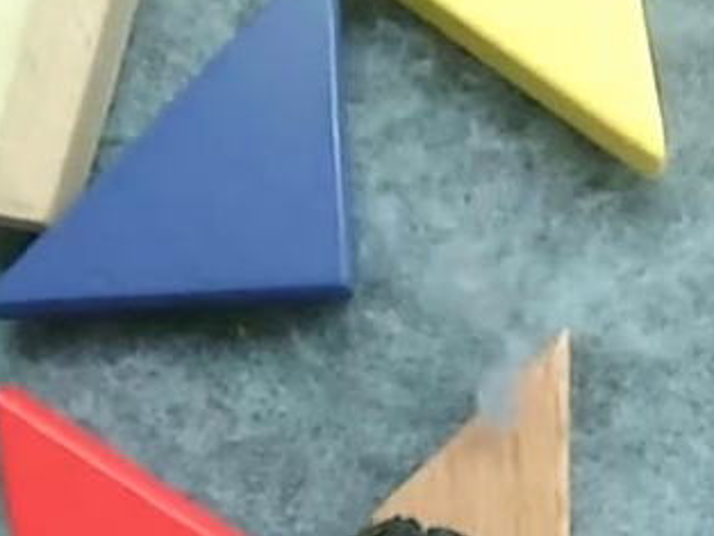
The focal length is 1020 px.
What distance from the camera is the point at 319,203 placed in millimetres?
135

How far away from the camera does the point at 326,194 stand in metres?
0.135

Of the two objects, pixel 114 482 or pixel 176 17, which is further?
pixel 176 17

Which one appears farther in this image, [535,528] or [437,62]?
[437,62]

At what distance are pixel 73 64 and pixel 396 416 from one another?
0.062m

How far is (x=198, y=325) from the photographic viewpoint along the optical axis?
14.0 cm

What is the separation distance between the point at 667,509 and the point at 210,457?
0.199 ft

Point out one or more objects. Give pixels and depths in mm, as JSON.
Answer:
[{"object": "small wood-coloured triangle", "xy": [499, 478], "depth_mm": 124}]

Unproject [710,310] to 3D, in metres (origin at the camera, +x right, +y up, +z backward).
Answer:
(0.048, -0.005, -0.134)

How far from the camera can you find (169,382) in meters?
0.139

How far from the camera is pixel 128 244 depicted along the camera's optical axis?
136 mm

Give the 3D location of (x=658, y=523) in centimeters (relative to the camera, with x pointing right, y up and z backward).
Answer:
(3.9, -3.4, -12.9)

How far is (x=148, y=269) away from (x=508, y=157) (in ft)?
0.163

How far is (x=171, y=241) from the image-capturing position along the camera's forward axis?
136mm

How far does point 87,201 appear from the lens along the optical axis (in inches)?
5.43

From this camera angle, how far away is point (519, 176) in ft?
0.461
